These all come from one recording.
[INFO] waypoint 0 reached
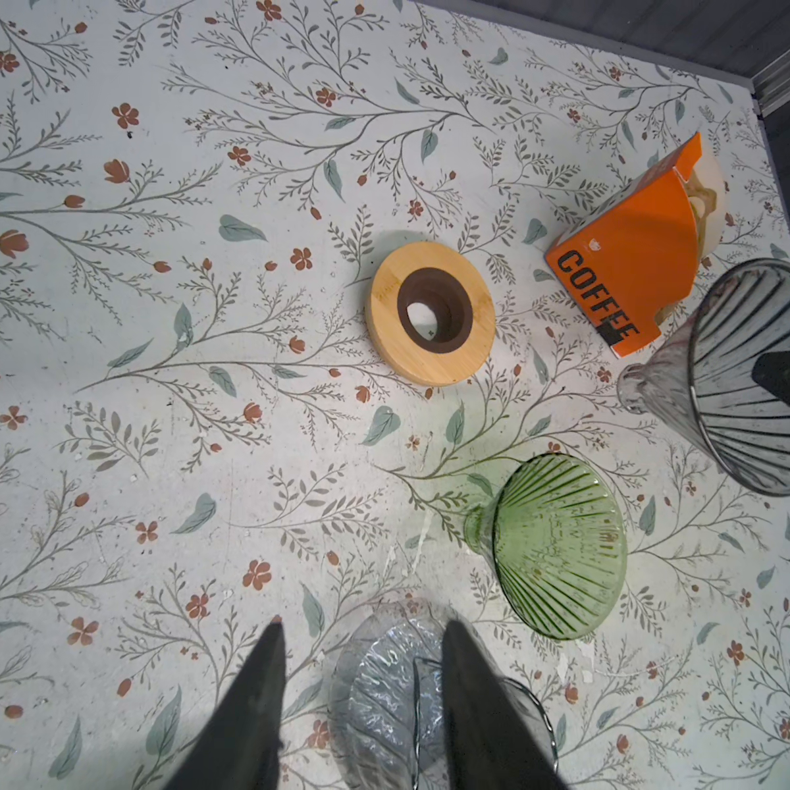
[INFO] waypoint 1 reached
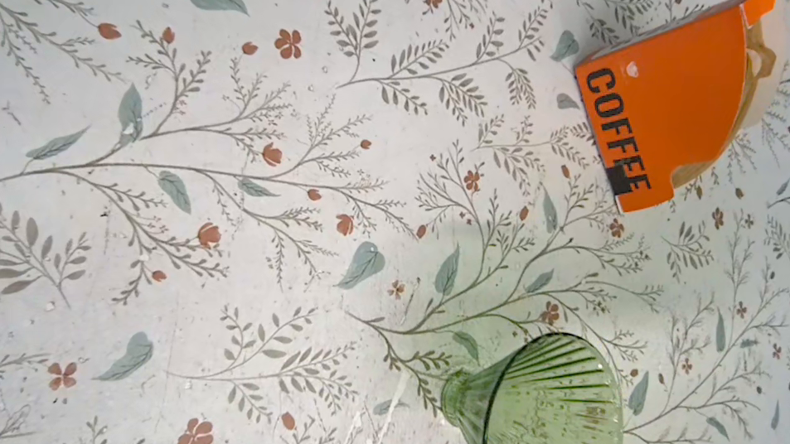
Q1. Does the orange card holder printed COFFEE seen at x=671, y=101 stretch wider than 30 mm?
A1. Yes.

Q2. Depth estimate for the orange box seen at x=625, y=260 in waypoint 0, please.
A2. ~344 mm.

